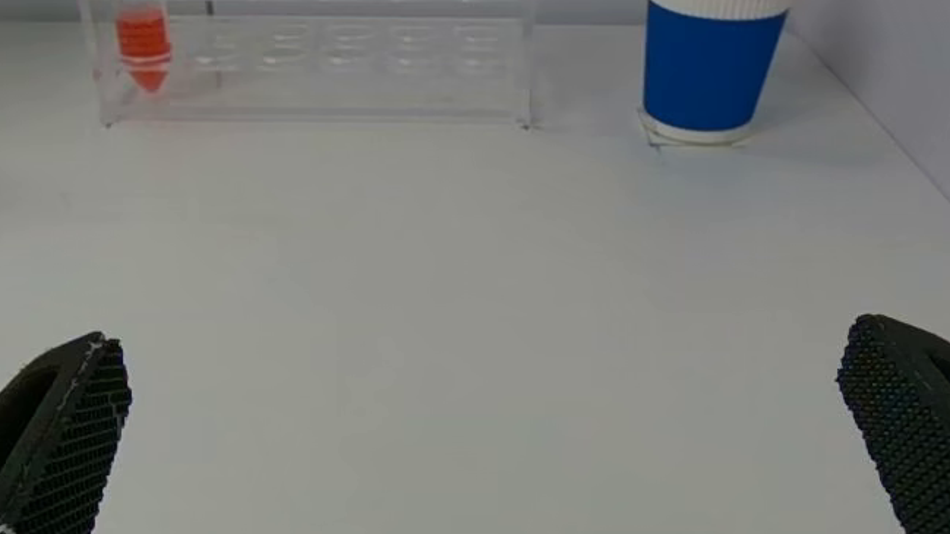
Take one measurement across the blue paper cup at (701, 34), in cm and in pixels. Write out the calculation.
Physical span ≈ 6.4 cm
Edge pixels: (646, 32), (777, 39)
Span in pixels = √((777 − 646)² + (39 − 32)²) = 131 px
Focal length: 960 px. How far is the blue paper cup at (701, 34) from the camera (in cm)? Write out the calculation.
Distance = focal length × physical span / span in pixels = 960 × 6.4 / 131 = 46.9 cm
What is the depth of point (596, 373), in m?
0.353
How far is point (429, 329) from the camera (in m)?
0.374
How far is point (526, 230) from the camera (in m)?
0.434
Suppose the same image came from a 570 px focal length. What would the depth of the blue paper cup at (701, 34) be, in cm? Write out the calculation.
Distance = focal length × physical span / span in pixels = 570 × 6.4 / 131 = 27.8 cm
